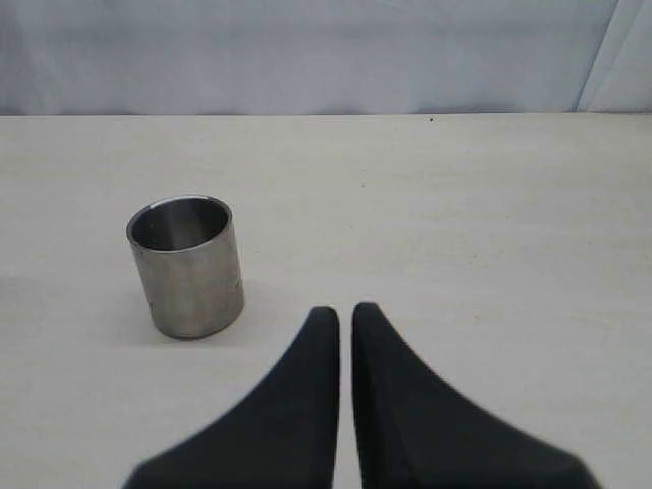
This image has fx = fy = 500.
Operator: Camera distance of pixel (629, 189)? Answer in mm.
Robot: 549 millimetres
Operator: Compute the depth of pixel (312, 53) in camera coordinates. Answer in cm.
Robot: 66.8 centimetres
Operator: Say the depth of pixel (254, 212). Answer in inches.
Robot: 20.2 inches
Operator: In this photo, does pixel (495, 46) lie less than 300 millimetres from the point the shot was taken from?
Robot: no
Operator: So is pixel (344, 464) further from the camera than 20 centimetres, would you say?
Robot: yes
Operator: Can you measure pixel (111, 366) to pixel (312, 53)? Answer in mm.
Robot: 471 millimetres
